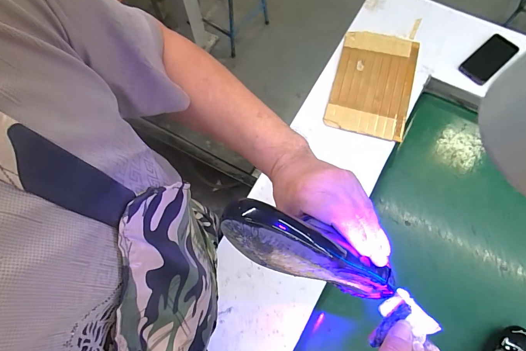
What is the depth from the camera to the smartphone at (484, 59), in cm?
80.3
